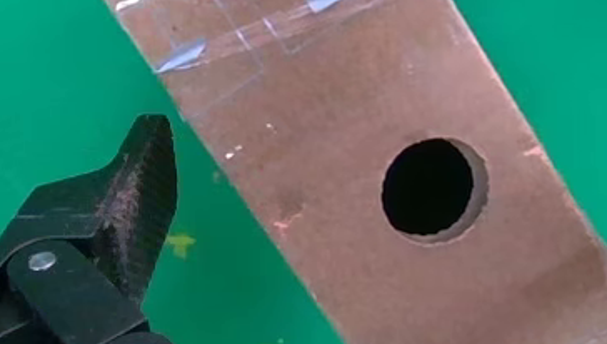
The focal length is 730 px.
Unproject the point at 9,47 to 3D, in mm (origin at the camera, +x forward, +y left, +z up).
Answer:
(355, 141, 60)

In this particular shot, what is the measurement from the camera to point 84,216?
12.5 centimetres

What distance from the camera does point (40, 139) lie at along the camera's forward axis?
0.37 meters

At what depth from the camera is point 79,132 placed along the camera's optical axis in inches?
14.61

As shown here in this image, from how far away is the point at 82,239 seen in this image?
11.9 cm

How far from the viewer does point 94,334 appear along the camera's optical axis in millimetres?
97

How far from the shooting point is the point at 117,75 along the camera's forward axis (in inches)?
14.29

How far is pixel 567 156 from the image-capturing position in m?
0.39

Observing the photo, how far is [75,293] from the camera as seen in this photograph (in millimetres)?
105

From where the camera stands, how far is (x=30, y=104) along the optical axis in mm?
365
